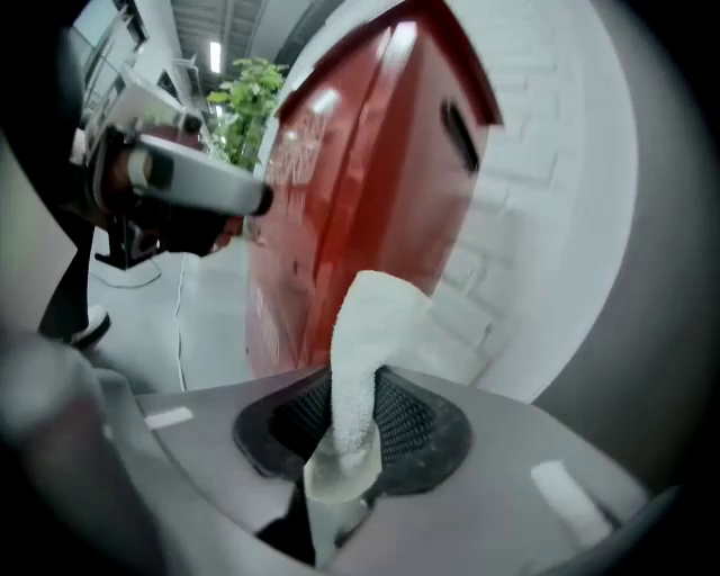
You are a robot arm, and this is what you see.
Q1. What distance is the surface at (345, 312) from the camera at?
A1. About 4.2in from the camera.

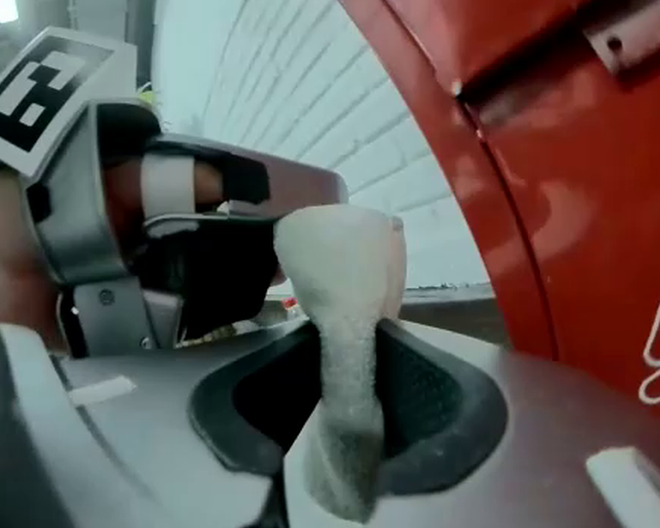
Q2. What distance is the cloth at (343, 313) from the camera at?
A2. About 3.9in from the camera.

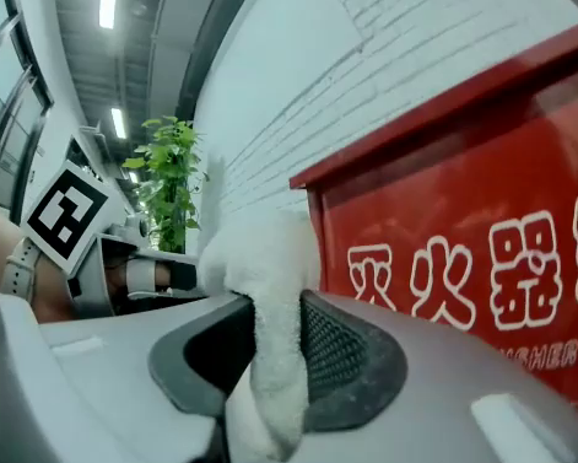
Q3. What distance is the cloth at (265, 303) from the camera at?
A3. About 3.6in from the camera.

